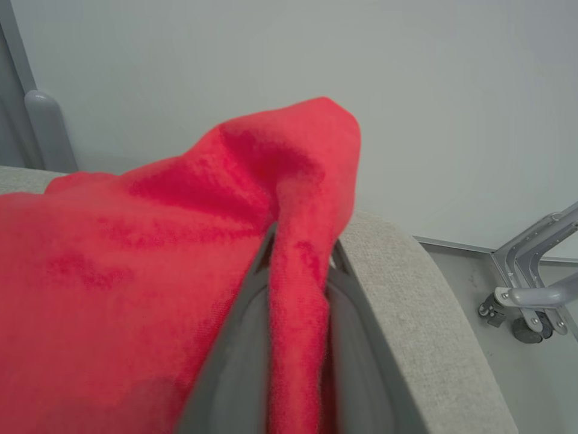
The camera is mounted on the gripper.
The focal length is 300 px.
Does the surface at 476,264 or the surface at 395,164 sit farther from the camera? the surface at 476,264
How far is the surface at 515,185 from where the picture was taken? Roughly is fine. about 22 in
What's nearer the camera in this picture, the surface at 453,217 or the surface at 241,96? the surface at 241,96
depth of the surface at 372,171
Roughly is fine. about 20 in
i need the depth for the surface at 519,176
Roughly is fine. about 21 in
